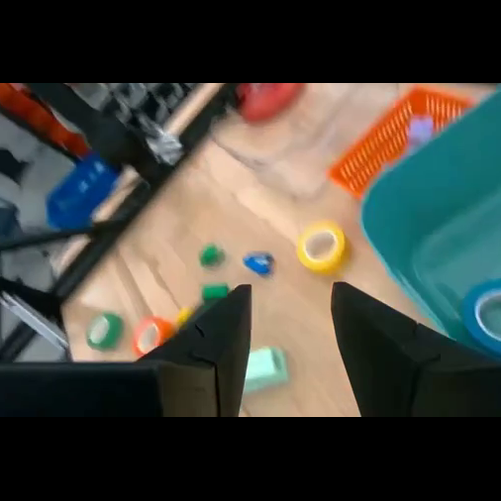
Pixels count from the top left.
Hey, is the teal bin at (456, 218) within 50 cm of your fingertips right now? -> yes
